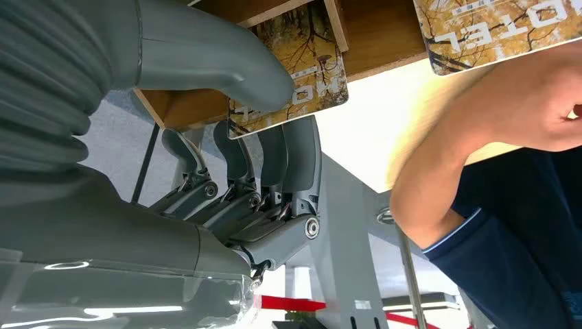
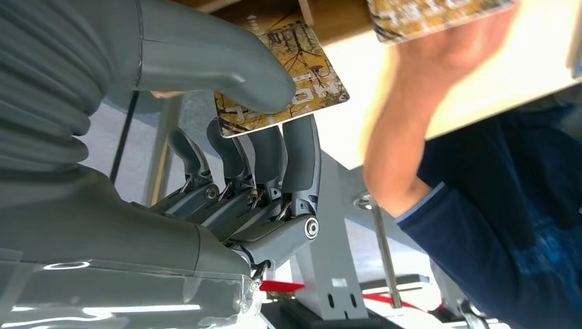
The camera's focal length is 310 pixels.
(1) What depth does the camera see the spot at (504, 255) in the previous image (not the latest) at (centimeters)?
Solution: 36.9 cm
